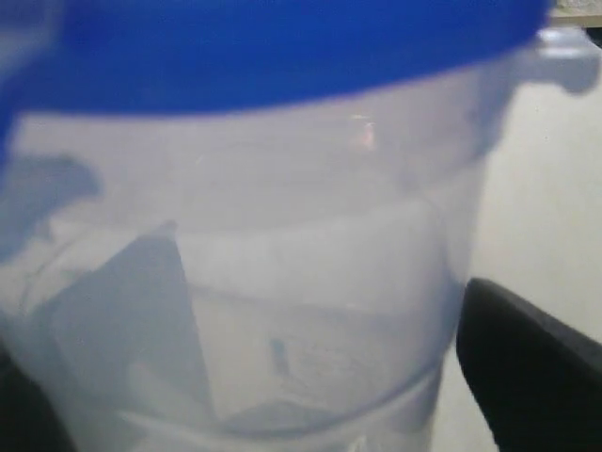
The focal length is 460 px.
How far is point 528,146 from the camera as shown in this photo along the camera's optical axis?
385mm

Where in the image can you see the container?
(281,282)

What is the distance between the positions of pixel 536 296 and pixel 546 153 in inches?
6.89

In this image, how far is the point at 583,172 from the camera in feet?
1.115

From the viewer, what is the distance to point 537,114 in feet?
1.438

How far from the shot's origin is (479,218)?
0.301 meters

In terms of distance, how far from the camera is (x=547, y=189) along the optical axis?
324mm

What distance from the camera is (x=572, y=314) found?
0.226 m

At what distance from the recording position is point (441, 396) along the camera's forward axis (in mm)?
195

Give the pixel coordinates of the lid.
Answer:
(264,46)

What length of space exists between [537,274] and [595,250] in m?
0.043

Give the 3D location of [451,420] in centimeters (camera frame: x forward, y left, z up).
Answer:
(18.6, -6.0, -8.5)

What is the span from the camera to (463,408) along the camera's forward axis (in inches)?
7.45

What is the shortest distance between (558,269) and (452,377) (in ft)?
0.323

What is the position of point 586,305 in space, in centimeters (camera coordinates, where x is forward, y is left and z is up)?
(23.0, -14.1, -5.0)
